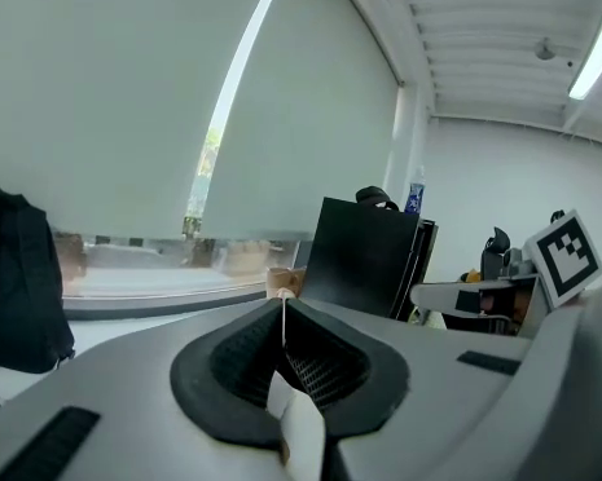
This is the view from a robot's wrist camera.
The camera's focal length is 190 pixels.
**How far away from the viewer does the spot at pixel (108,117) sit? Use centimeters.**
32.8 cm

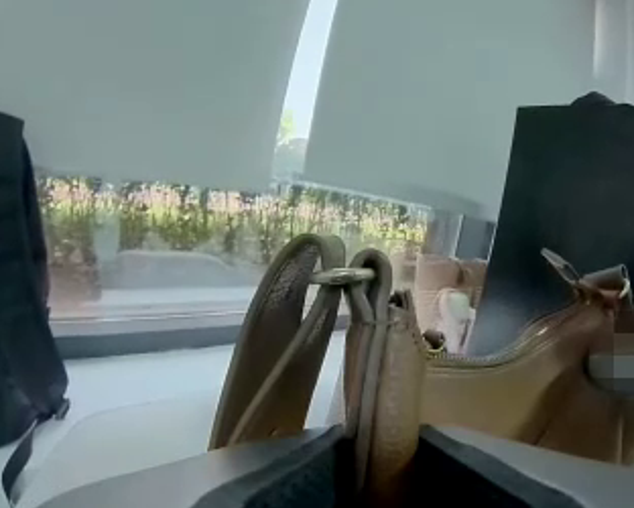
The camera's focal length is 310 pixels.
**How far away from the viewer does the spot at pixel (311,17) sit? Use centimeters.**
58.4 cm

